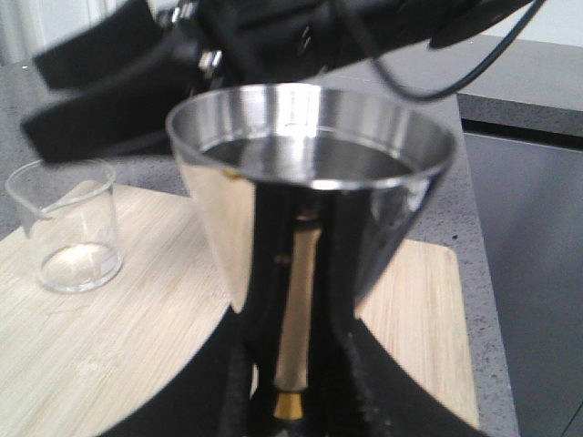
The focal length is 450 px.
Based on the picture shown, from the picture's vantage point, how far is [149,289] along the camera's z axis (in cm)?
25.2

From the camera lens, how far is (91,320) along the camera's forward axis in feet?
0.76

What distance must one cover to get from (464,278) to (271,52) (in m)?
0.20

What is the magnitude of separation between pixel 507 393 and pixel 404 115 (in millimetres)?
196

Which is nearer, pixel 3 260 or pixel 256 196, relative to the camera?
pixel 256 196

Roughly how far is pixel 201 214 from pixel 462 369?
0.19 meters

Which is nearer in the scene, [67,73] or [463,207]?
[67,73]

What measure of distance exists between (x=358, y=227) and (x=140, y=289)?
0.21m

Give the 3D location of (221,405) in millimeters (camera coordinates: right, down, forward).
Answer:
(-10, 30, 66)

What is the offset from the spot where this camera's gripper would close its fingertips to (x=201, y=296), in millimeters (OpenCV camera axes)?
(-50, 21, 134)

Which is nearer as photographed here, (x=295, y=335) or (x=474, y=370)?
(x=295, y=335)

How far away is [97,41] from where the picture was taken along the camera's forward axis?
0.24 meters

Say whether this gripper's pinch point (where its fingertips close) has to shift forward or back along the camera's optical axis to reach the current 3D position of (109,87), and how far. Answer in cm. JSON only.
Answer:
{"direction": "forward", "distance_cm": 6.2}

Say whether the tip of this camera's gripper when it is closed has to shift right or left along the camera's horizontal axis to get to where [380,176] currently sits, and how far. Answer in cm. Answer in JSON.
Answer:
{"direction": "right", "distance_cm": 2.0}

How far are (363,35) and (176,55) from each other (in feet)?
0.33

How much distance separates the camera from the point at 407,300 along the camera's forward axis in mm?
258

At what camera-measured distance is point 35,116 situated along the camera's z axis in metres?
0.18

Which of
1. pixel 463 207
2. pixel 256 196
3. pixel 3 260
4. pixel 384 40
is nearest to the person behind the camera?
pixel 256 196

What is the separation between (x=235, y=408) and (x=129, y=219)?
0.26 metres

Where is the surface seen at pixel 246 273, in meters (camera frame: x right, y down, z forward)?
(-0.007, 0.012, 0.072)

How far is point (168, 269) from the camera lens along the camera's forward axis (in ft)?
0.88

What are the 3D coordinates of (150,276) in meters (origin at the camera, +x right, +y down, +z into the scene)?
(-0.082, 0.044, 0.262)

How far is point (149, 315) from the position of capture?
9.28 inches

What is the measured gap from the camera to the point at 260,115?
0.10 m

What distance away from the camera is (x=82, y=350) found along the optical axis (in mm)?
214

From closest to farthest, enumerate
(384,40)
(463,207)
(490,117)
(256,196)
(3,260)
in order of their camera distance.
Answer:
(256,196)
(384,40)
(3,260)
(463,207)
(490,117)

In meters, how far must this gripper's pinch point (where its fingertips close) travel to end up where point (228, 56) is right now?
0.13
